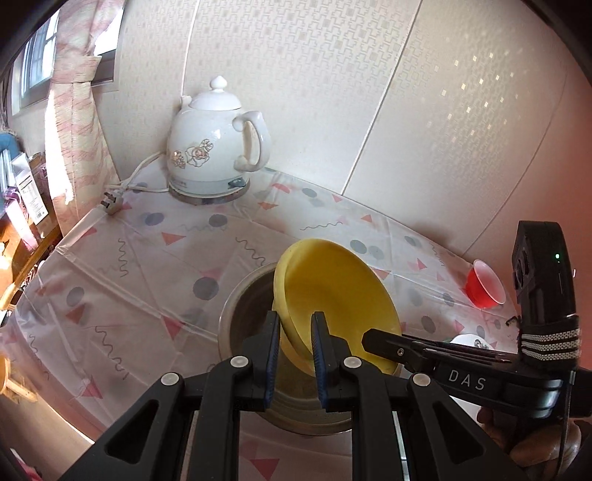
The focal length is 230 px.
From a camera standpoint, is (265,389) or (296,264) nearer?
(265,389)

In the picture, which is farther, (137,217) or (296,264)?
(137,217)

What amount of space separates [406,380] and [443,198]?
489 millimetres

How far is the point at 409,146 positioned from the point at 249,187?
1.048 feet

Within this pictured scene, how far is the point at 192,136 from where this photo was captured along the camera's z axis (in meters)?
0.261

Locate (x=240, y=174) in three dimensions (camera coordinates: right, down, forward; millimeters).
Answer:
(-87, -137, 343)

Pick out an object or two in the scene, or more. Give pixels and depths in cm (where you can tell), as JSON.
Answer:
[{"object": "kettle", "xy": [213, 148], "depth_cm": 27.8}, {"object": "counter", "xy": [148, 259], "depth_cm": 24.9}, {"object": "red cup", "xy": [485, 285]}, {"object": "wall", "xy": [370, 93], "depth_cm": 30.7}, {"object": "yellow plate", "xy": [335, 292], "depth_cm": 19.3}]

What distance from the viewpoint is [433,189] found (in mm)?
411

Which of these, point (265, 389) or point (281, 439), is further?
point (281, 439)

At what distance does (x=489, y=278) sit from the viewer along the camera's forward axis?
37.7 centimetres

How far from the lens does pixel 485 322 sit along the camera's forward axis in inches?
13.14

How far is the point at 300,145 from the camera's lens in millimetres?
410

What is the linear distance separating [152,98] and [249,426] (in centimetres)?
62.2

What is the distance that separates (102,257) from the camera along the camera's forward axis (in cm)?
22.6

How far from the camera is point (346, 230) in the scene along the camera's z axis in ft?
1.279

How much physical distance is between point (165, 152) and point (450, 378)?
0.573m

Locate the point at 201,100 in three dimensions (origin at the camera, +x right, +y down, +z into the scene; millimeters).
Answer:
(-137, -231, 253)

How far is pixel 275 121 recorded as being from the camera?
0.379m
